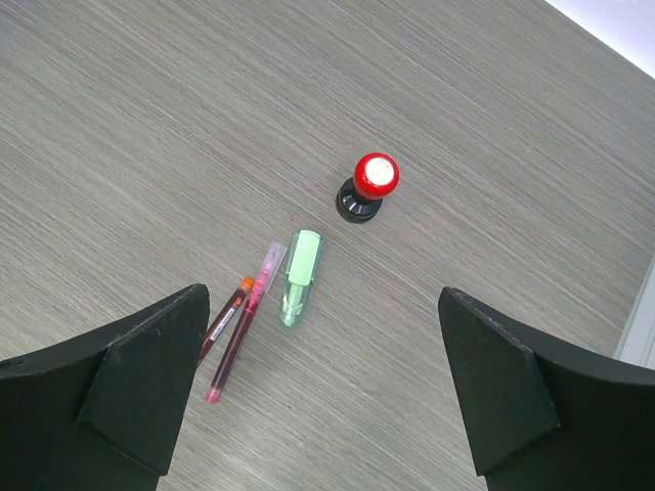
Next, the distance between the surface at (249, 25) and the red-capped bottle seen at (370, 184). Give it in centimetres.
23.8

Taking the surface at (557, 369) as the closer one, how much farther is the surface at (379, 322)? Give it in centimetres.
28.5

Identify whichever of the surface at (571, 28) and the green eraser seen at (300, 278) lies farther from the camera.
surface at (571, 28)

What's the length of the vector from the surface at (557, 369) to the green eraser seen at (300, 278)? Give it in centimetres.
27.8

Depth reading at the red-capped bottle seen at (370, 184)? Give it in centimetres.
30.9

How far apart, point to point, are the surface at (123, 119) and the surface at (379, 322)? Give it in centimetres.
29.7

